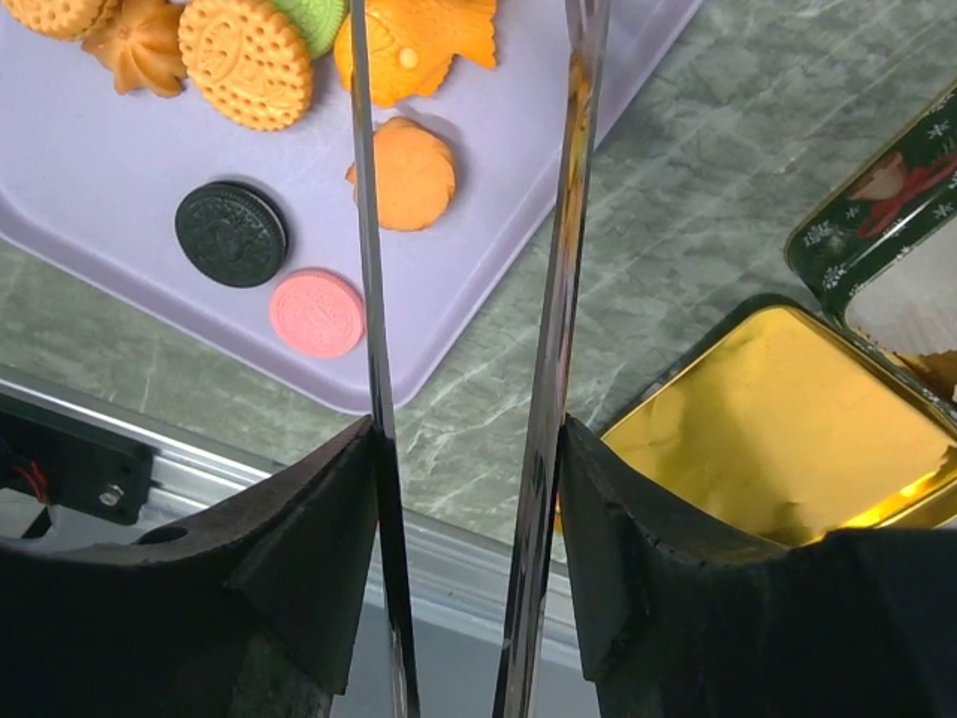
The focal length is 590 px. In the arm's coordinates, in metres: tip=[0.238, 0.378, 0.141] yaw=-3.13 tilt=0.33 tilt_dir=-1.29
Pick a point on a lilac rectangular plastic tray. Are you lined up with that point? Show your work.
Lilac rectangular plastic tray: pixel (97, 163)
Going straight down, the gripper lands at: (505, 252)
Gap right in the picture ≈ -0.175 m
Gap up in the picture ≈ 0.034 m
Picture right, in the arm's axes = (cos(yaw), sin(yaw)) = (cos(-3.13), sin(-3.13)) = (-1.000, -0.012)
Picture up, in the arm's axes = (-sin(yaw), cos(yaw)) = (0.012, -1.000)
Move = gap right * picture right + gap up * picture up = -0.175 * (-1.000, -0.012) + 0.034 * (0.012, -1.000) = (0.175, -0.032) m
Target = tip + move = (0.238, 0.378) + (0.175, -0.032) = (0.413, 0.346) m
Distance to move = sqrt(0.175^2 + (-0.032)^2) = 0.178 m
Lined up (within 0.02 m)? 0.178 >= 0.02, so no
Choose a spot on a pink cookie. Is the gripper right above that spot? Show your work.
Pink cookie: pixel (317, 313)
Going straight down, the gripper lands at: (505, 252)
Gap right in the picture ≈ -0.087 m
Gap up in the picture ≈ -0.032 m
Picture right, in the arm's axes = (cos(yaw), sin(yaw)) = (cos(-3.13), sin(-3.13)) = (-1.000, -0.012)
Picture up, in the arm's axes = (-sin(yaw), cos(yaw)) = (0.012, -1.000)
Move = gap right * picture right + gap up * picture up = -0.087 * (-1.000, -0.012) + (-0.032) * (0.012, -1.000) = (0.087, 0.033) m
Target = tip + move = (0.238, 0.378) + (0.087, 0.033) = (0.325, 0.411) m
Distance to move = sqrt(0.087^2 + 0.033^2) = 0.093 m
Lined up (within 0.02 m)? 0.093 >= 0.02, so no
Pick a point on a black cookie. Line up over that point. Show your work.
Black cookie: pixel (231, 232)
Going straight down, the gripper lands at: (505, 252)
Gap right in the picture ≈ -0.115 m
Gap up in the picture ≈ 0.009 m
Picture right, in the arm's axes = (cos(yaw), sin(yaw)) = (cos(-3.13), sin(-3.13)) = (-1.000, -0.012)
Picture up, in the arm's axes = (-sin(yaw), cos(yaw)) = (0.012, -1.000)
Move = gap right * picture right + gap up * picture up = -0.115 * (-1.000, -0.012) + 0.009 * (0.012, -1.000) = (0.115, -0.008) m
Target = tip + move = (0.238, 0.378) + (0.115, -0.008) = (0.353, 0.370) m
Distance to move = sqrt(0.115^2 + (-0.008)^2) = 0.115 m
Lined up before moving (within 0.02 m)? 0.115 >= 0.02, so no
